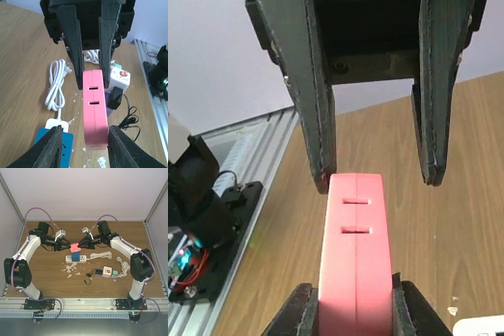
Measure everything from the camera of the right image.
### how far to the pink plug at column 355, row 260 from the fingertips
13 mm

